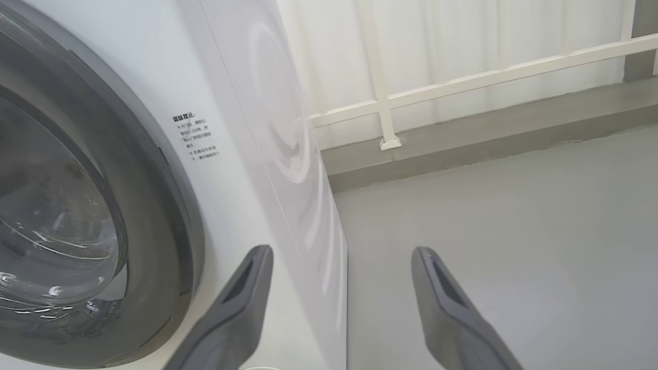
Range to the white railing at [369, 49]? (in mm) 1036
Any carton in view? No
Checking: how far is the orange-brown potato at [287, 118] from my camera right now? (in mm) Not in this picture
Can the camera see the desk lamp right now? No
